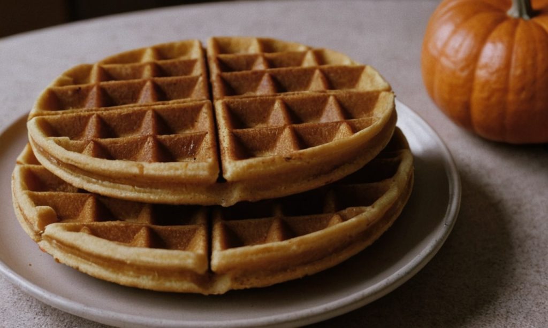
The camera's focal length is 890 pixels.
camera-to-stacked waffle located at (x=212, y=160) distance	39 centimetres
the spot at pixel (x=324, y=248) camera depth	38 centimetres
depth reading for the top waffle located at (x=219, y=130)	42 centimetres
est. distance the stacked waffle located at (x=212, y=160) to the top waffle located at (x=219, y=130)	4 centimetres
dist the spot at pixel (x=434, y=182) to the spot at pixel (x=441, y=267)	5 centimetres
